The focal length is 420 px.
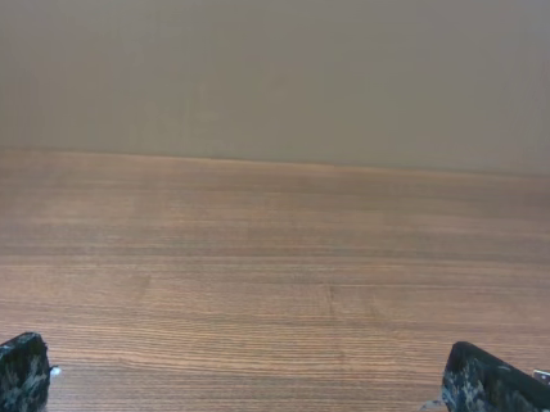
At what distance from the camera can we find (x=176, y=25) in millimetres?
534

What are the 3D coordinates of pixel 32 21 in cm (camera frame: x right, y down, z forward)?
(-31.3, -23.9, 52.1)

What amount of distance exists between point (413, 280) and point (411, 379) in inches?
4.74

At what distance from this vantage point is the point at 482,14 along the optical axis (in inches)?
21.53

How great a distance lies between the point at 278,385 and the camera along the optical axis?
0.947ft

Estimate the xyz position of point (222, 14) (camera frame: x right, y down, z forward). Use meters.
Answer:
(-0.067, -0.245, 0.532)

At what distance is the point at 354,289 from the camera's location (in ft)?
1.270

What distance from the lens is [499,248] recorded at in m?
0.473

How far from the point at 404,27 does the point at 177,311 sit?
454 mm

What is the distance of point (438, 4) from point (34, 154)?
58.4 cm

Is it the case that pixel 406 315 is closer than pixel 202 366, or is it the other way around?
pixel 202 366

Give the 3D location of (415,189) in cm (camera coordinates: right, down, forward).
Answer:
(19.4, -2.3, 58.8)

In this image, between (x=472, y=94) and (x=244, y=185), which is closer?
(x=244, y=185)

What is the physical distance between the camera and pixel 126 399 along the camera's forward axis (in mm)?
266

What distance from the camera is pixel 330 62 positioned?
567 mm

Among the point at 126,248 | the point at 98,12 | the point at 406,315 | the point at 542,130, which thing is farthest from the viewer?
the point at 542,130

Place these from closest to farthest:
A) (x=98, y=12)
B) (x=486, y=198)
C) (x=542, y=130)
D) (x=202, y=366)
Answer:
(x=202, y=366)
(x=98, y=12)
(x=486, y=198)
(x=542, y=130)

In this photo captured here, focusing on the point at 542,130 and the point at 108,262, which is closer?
the point at 108,262

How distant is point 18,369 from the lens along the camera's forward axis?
0.080 meters

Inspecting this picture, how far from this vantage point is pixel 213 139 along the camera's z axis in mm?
613

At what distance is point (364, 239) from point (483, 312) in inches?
5.38

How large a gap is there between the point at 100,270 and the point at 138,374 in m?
0.127

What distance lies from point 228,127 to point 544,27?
436 millimetres
